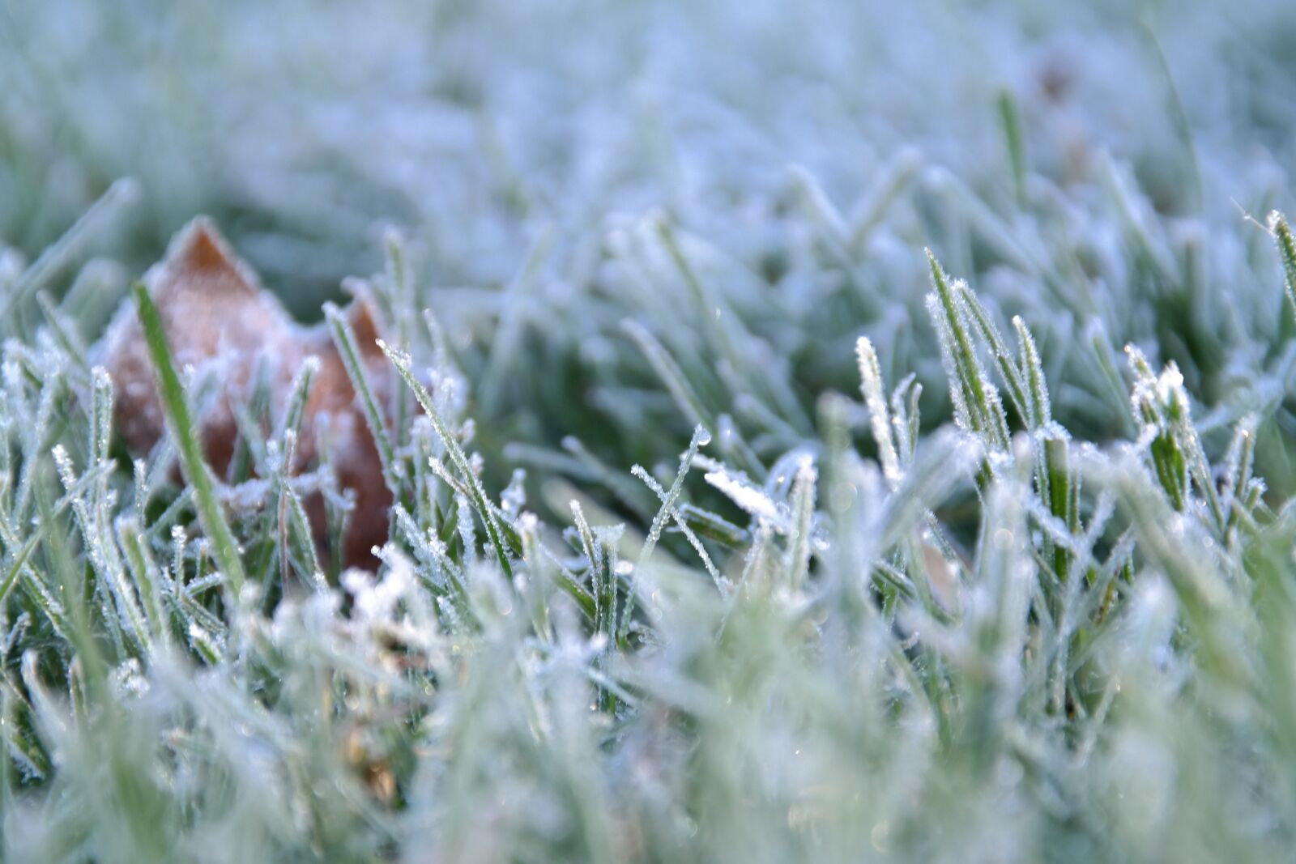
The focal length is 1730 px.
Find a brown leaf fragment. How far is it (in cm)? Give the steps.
Position in the image: (235, 359)
Edges: (144, 278), (390, 494)
Size in pixels = sqrt((390 - 144)**2 + (494 - 278)**2) = 327 px
Physical size ~ 4.8 cm
Distance = focal length * physical size / size in pixels = 1730 * 4.8 / 327 = 25.4 cm
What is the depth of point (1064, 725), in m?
0.192
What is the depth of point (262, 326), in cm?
25.9
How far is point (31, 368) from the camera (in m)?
0.235
